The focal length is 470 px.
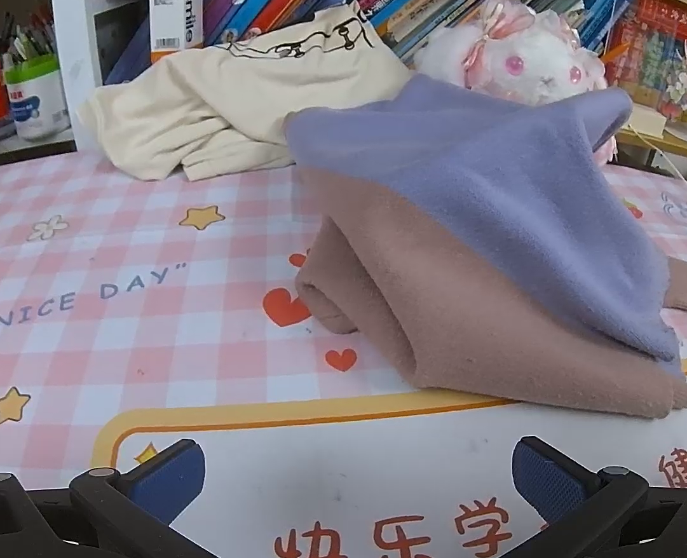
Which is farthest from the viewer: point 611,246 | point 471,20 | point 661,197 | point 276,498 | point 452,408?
point 661,197

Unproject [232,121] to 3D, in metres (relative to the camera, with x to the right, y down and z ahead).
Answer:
(-0.103, -0.149, 0.420)

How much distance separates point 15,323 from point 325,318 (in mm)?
205

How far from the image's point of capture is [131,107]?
0.42m

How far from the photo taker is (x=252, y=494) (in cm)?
18.4

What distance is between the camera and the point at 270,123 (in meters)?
0.42

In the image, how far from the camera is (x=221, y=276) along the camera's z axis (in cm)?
29.8

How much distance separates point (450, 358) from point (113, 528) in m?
0.17

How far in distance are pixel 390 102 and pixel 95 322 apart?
30.4 cm

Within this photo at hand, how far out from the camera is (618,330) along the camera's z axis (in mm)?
238

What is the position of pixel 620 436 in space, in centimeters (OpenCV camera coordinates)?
(14.6, 8.0, 21.0)

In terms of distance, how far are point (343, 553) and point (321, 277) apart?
146mm

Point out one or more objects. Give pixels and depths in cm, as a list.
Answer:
- cream garment [232,100]: 42.2 cm
- white box [178,14]: 40.8 cm
- pen cup [32,93]: 46.0 cm
- pink checked desk mat [41,297]: 27.7 cm

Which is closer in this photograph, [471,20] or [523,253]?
[523,253]

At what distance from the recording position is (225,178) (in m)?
0.40

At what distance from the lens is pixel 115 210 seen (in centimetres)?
36.2

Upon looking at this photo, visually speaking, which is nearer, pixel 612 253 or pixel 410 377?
pixel 410 377

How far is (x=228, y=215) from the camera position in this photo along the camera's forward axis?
0.36 meters
